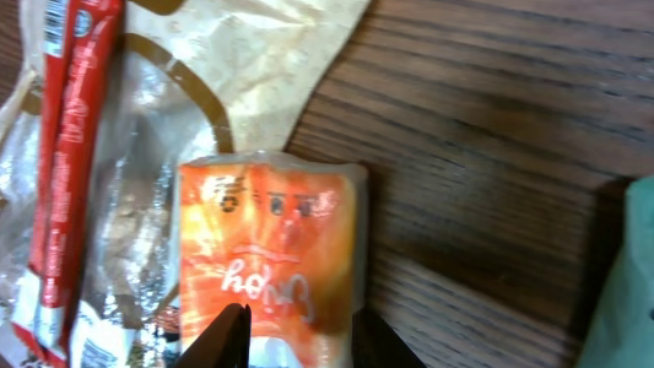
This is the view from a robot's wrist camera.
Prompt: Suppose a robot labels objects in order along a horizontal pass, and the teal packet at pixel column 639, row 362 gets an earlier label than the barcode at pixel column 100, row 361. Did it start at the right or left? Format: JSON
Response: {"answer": "right"}

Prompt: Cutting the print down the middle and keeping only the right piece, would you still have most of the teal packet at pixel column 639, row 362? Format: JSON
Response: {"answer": "yes"}

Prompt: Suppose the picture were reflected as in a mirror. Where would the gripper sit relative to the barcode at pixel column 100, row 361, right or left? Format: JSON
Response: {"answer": "left"}

